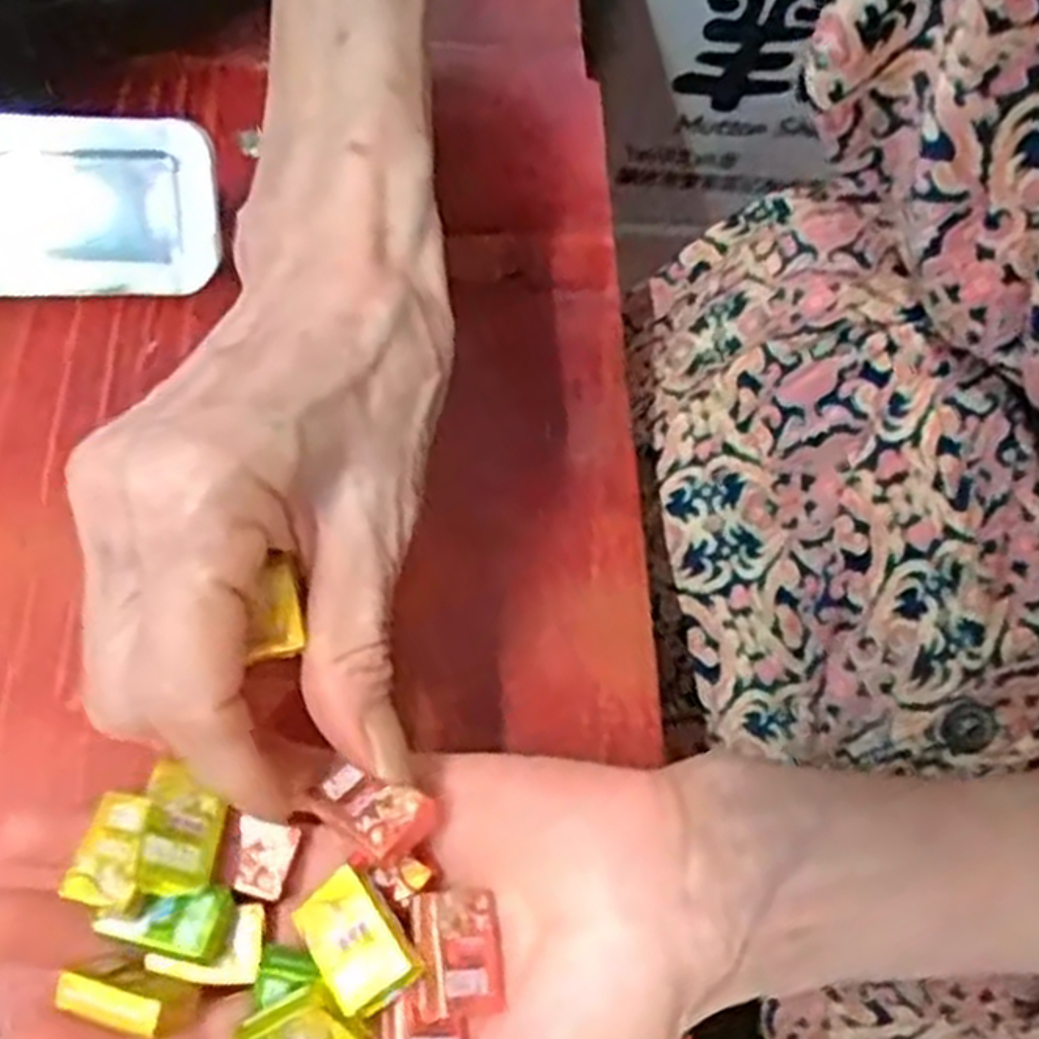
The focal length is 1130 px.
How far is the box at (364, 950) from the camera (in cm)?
22.9
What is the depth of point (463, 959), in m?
0.231
